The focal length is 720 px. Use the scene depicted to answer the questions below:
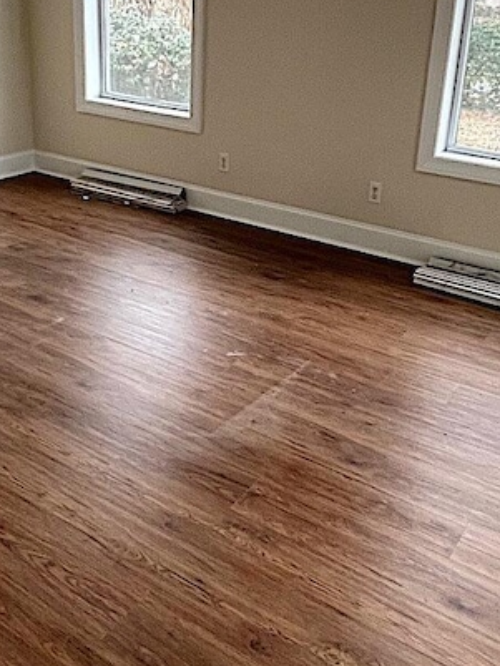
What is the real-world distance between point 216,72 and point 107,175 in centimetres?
114

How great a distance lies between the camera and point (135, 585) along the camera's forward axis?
6.16ft

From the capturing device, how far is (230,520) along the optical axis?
6.91ft

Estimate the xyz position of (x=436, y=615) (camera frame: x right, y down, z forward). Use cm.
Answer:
(44, 67, 186)

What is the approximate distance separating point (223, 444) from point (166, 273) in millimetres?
1430

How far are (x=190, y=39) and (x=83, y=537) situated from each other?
3.18 metres

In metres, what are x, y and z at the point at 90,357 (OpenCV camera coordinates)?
(-0.63, 0.09, 2.86)

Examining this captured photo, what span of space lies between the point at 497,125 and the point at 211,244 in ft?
5.30

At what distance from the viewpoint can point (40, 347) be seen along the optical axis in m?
2.90

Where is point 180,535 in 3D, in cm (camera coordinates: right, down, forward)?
(-19, 54, 204)

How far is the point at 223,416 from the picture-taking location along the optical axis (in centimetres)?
256

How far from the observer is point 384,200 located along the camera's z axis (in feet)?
12.5

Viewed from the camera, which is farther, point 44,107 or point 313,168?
point 44,107

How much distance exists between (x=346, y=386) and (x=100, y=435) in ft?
3.08

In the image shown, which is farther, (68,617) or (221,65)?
(221,65)

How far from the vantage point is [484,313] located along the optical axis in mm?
3392

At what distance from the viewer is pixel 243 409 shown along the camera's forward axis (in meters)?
2.60

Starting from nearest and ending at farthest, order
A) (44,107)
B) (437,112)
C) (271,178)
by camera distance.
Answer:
1. (437,112)
2. (271,178)
3. (44,107)

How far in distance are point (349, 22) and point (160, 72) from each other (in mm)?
1393

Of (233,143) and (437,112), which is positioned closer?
(437,112)

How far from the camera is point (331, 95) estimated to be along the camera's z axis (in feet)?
12.3

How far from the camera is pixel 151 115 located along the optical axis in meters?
4.44

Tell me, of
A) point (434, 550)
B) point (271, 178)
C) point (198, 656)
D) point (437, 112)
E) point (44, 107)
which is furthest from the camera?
point (44, 107)
